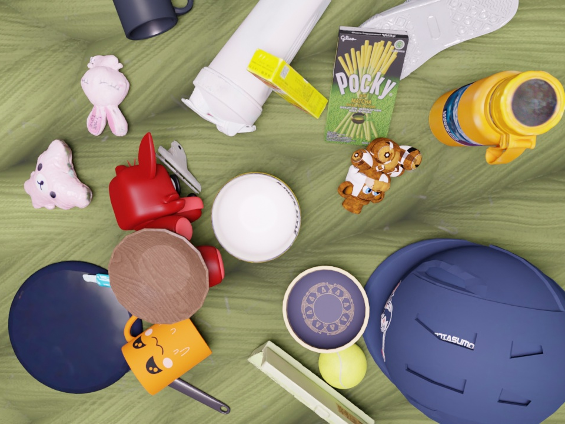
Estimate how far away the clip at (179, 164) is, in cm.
73.3
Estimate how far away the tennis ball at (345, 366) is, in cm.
74.1
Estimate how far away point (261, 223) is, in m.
0.692
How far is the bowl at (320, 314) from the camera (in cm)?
73.2
